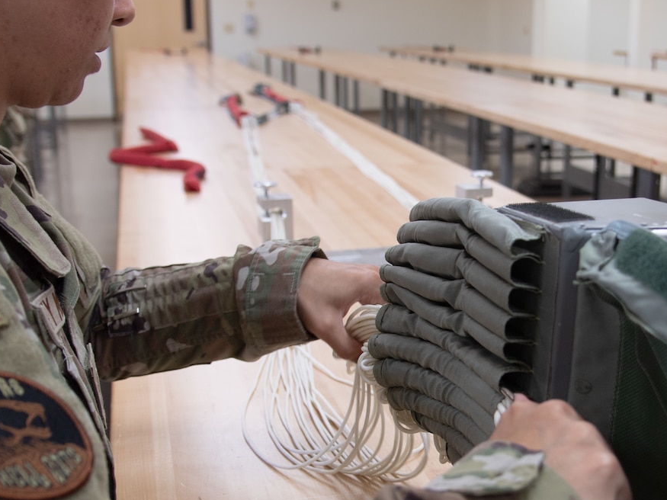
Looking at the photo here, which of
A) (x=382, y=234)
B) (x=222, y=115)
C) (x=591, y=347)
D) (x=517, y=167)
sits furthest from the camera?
(x=517, y=167)

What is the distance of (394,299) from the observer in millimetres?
986

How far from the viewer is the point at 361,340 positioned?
3.66 ft

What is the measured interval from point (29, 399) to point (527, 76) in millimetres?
12071

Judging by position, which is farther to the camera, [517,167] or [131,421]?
[517,167]

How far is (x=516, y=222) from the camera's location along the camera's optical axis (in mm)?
759

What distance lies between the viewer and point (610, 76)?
7.34 meters

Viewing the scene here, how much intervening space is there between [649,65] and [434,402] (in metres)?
9.59

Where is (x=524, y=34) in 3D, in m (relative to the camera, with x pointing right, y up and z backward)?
(2.60, 2.91, -13.11)

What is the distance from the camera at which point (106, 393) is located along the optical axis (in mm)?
3473

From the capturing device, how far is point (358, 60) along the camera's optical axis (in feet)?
30.4

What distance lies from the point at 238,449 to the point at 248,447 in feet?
0.04

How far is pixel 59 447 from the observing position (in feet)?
1.92

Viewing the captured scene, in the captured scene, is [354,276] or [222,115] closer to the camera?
[354,276]

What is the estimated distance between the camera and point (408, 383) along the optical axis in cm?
94

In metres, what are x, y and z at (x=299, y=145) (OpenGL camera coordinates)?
(-0.11, 0.36, -3.44)

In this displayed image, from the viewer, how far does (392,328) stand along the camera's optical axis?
3.17 feet

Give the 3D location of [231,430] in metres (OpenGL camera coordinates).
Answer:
(-0.13, -0.24, -1.31)

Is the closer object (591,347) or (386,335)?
(591,347)

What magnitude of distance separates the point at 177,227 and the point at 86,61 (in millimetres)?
1450

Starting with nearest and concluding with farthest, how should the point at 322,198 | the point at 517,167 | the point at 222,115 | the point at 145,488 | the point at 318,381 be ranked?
the point at 145,488 < the point at 318,381 < the point at 322,198 < the point at 222,115 < the point at 517,167

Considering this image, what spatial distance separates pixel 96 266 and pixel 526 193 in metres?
5.85

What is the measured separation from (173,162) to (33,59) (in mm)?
2201
